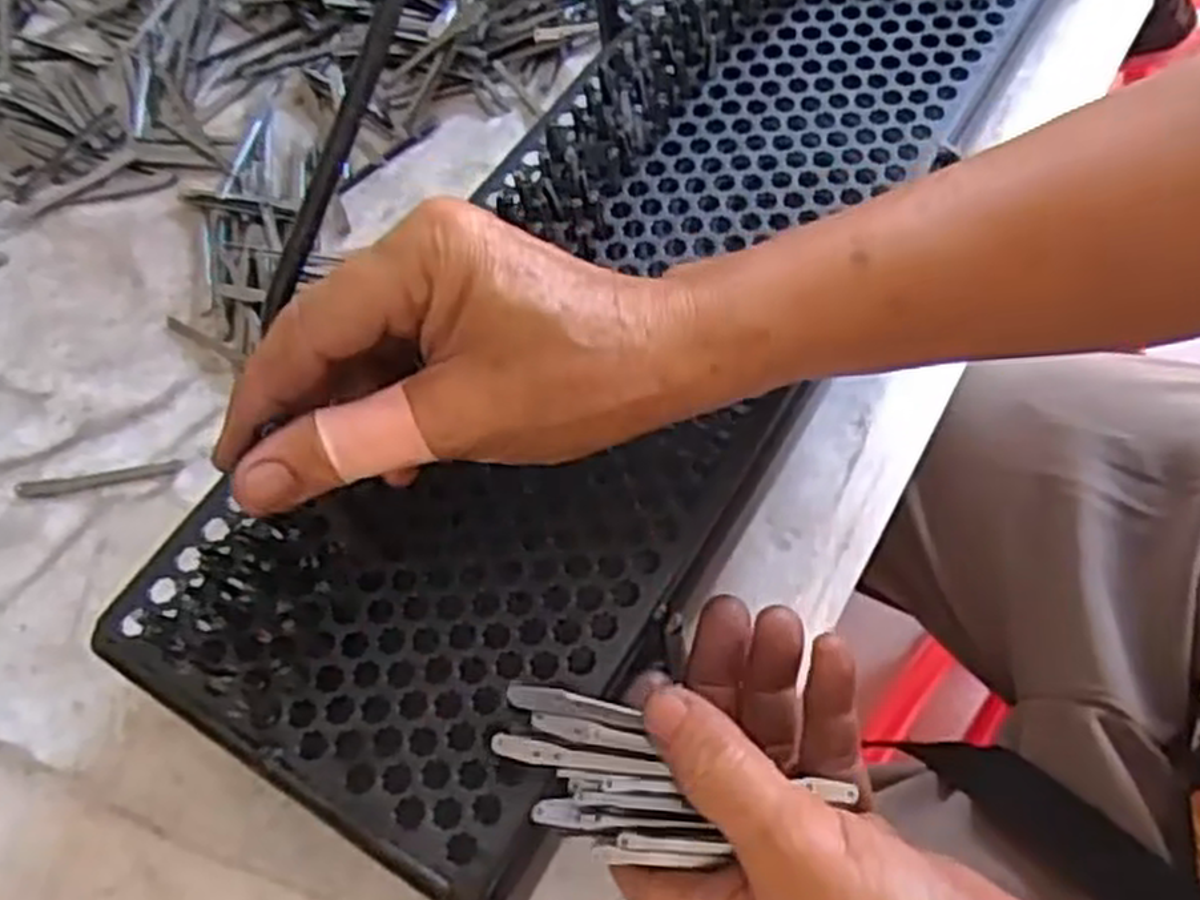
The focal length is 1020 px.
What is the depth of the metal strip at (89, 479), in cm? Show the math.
Endpoints: (14, 494), (182, 469)
True span ≈ 6.7 cm
Span in pixels = √((182 − 14)² + (494 − 469)²) = 170 px
Depth = focal length × true span / span in pixels = 1020 × 6.7 / 170 = 40.2 cm
